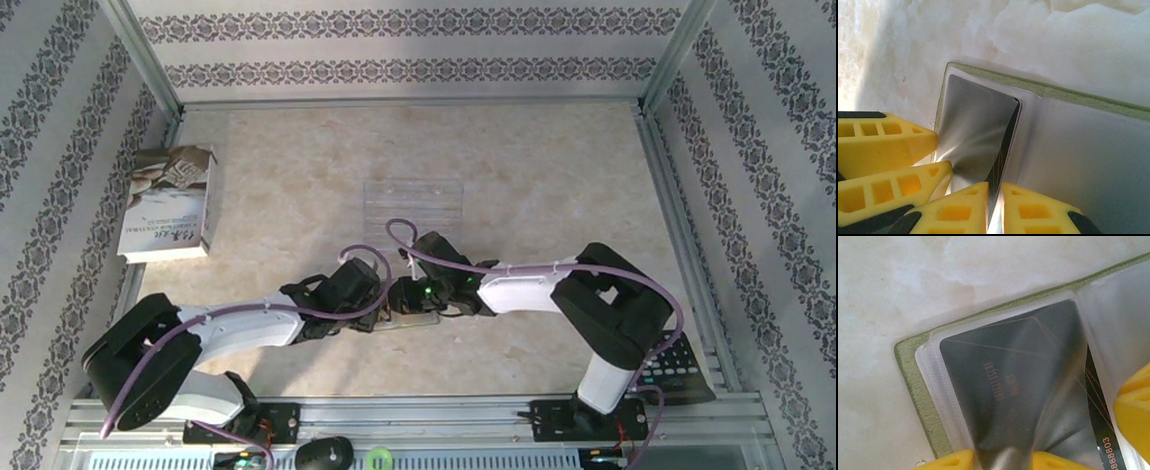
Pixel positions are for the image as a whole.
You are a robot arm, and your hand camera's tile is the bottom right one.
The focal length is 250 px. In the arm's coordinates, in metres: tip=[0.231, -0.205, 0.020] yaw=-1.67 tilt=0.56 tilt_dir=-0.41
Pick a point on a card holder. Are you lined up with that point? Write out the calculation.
Card holder: at (911, 377)
Spot straight below the gripper: (1000, 459)
Gap right in the image: about -0.036 m
Gap up in the image: about 0.033 m
Image right, in the arm's axes = (cos(yaw), sin(yaw)) = (cos(-1.67), sin(-1.67)) = (-0.099, -0.995)
Image up, in the arm's axes = (-sin(yaw), cos(yaw)) = (0.995, -0.099)
Move = gap right * image right + gap up * image up = -0.036 * (-0.099, -0.995) + 0.033 * (0.995, -0.099) = (0.036, 0.033) m
Target = tip + move = (0.231, -0.205) + (0.036, 0.033) = (0.267, -0.172) m
Length of the move = sqrt(0.036^2 + 0.033^2) = 0.049 m
Lined up (within 0.02 m)? 0.049 >= 0.02, so no
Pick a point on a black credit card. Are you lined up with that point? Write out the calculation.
Black credit card: at (1013, 358)
Spot straight below the gripper: (1000, 459)
Gap right in the image: about 0.005 m
Gap up in the image: about 0.041 m
Image right, in the arm's axes = (cos(yaw), sin(yaw)) = (cos(-1.67), sin(-1.67)) = (-0.099, -0.995)
Image up, in the arm's axes = (-sin(yaw), cos(yaw)) = (0.995, -0.099)
Move = gap right * image right + gap up * image up = 0.005 * (-0.099, -0.995) + 0.041 * (0.995, -0.099) = (0.040, -0.009) m
Target = tip + move = (0.231, -0.205) + (0.040, -0.009) = (0.271, -0.214) m
Length of the move = sqrt(0.040^2 + (-0.009)^2) = 0.041 m
Lined up (within 0.02 m)? 0.041 >= 0.02, so no
